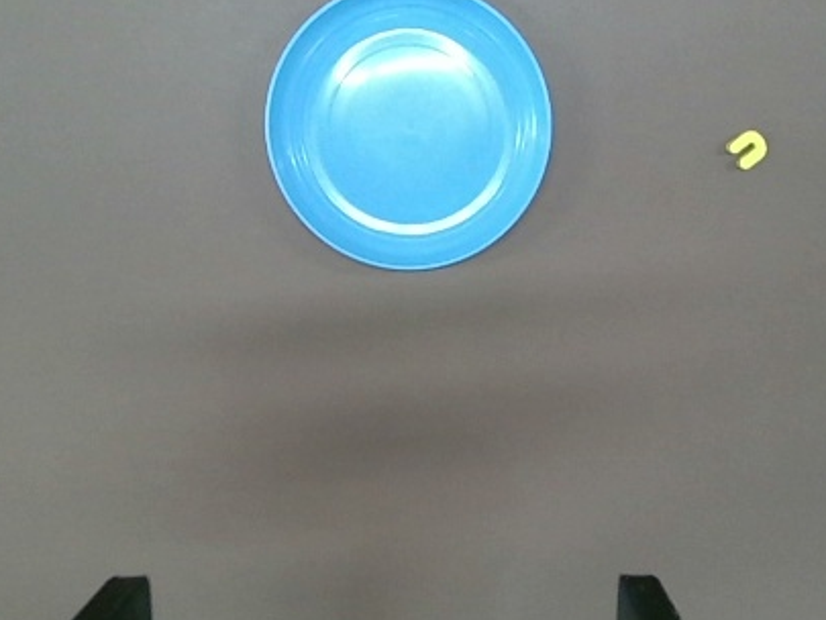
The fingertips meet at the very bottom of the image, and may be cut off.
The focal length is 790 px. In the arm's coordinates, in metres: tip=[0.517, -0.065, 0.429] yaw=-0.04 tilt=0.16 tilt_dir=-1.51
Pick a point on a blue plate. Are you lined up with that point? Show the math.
Blue plate: at (406, 123)
Spot straight below the gripper: (412, 239)
Error right in the image ≈ -0.001 m
Error up in the image ≈ 0.083 m
Image right, in the arm's axes = (cos(yaw), sin(yaw)) = (cos(-0.04), sin(-0.04)) = (0.999, -0.040)
Image up, in the arm's axes = (-sin(yaw), cos(yaw)) = (0.040, 0.999)
Move = error right * image right + error up * image up = -0.001 * (0.999, -0.040) + 0.083 * (0.040, 0.999) = (0.002, 0.083) m
Goal = tip + move = (0.517, -0.065) + (0.002, 0.083) = (0.519, 0.018) m
Distance to move = sqrt(0.002^2 + 0.083^2) = 0.083 m
Lined up (within 0.02 m)? 0.083 >= 0.02, so no
